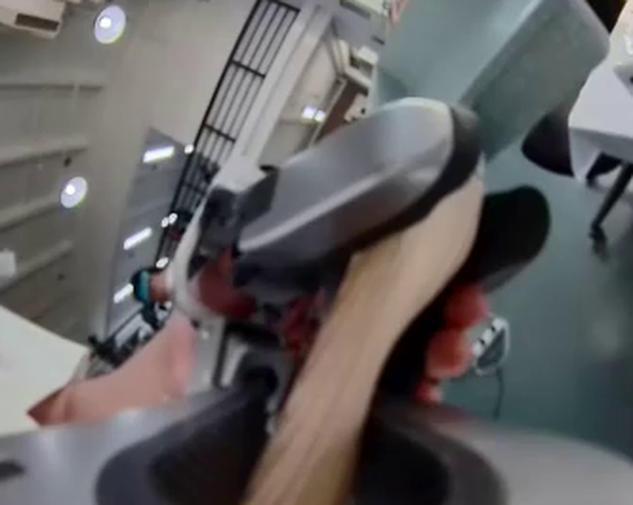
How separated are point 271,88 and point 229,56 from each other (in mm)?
965

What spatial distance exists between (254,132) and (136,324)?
222.38 inches

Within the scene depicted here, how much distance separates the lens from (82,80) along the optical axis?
12.214 feet

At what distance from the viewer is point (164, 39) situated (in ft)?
13.063

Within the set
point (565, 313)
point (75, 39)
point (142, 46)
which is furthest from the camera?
point (142, 46)

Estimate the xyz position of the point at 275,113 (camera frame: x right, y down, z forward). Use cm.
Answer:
(-64.4, -224.3, 432.8)

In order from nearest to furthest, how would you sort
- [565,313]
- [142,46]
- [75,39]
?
[565,313]
[75,39]
[142,46]

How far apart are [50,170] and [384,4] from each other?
19.970ft

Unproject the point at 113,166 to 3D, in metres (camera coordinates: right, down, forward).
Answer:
(-4.153, -1.773, 5.004)

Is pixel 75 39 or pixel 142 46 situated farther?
pixel 142 46

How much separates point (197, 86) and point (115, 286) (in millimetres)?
5194

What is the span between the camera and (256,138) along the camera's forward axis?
14.805ft

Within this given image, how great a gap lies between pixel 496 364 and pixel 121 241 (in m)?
7.046

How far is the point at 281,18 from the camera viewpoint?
3765 mm

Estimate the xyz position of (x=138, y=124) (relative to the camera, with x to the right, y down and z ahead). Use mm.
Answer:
(-3366, -2442, 4645)

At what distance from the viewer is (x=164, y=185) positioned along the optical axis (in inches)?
234.81

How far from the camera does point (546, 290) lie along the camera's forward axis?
3.519 ft

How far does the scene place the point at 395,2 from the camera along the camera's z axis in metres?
2.188

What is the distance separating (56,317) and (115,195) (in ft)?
14.421

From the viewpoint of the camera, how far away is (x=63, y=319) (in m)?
6.456

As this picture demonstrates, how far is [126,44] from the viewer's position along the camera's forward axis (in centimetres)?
407.1

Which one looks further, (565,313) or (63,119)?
(63,119)
